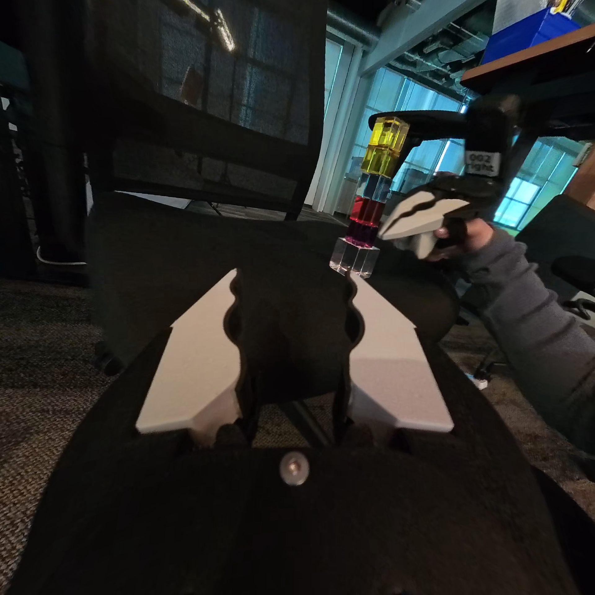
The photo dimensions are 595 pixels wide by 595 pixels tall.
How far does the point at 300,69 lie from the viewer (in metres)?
0.550

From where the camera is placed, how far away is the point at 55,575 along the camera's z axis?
0.040m

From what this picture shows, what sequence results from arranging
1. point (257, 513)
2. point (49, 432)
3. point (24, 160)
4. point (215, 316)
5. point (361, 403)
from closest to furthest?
point (257, 513) → point (361, 403) → point (215, 316) → point (49, 432) → point (24, 160)

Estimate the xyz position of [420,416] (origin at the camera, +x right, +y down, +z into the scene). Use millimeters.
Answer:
(31, 30, 64)

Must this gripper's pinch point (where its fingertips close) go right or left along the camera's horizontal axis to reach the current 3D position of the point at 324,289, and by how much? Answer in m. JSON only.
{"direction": "right", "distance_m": 0.029}

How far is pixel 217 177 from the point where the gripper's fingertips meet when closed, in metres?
0.485

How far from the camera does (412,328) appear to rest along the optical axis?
0.092m

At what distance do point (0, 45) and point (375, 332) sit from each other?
625 millimetres

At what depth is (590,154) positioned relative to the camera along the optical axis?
1408 millimetres

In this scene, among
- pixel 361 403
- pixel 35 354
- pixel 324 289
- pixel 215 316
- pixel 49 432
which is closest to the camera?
pixel 361 403

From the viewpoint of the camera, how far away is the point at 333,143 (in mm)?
4949

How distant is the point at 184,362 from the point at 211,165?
1.787 feet

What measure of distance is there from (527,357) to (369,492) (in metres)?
0.393

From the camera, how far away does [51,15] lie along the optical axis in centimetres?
31.9

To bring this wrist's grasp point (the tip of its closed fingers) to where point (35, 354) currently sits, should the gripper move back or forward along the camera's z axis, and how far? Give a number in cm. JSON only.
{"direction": "forward", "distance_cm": 46.7}

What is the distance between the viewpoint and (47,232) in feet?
3.164

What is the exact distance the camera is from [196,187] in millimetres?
525

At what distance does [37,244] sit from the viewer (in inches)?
39.28

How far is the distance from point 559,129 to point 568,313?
1.246 meters

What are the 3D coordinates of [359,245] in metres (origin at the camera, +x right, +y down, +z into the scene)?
(0.071, -0.059, 0.285)

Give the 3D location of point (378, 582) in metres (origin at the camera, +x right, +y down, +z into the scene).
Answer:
(0.012, 0.043, 0.038)

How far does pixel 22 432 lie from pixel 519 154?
71.66 inches

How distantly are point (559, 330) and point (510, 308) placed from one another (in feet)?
0.177

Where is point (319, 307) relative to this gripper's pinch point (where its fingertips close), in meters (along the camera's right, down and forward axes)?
(0.020, 0.025, 0.077)

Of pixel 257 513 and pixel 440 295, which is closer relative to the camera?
pixel 257 513

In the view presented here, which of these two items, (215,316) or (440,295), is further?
(440,295)

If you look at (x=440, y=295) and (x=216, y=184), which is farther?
(x=216, y=184)
